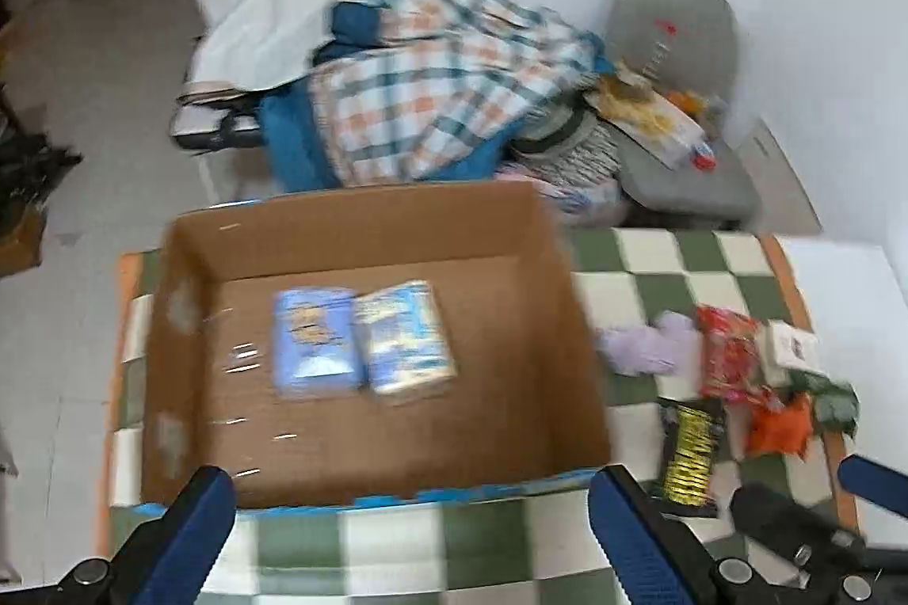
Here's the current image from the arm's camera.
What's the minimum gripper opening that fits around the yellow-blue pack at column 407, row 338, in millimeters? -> 71 millimeters.
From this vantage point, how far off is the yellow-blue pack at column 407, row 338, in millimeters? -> 406 millimeters.
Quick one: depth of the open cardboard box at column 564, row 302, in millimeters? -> 379 millimeters.
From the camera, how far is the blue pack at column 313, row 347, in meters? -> 0.419 meters.
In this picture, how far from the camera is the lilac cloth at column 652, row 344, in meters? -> 0.422 meters.
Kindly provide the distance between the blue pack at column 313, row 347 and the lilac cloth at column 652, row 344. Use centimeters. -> 31.4 centimeters.
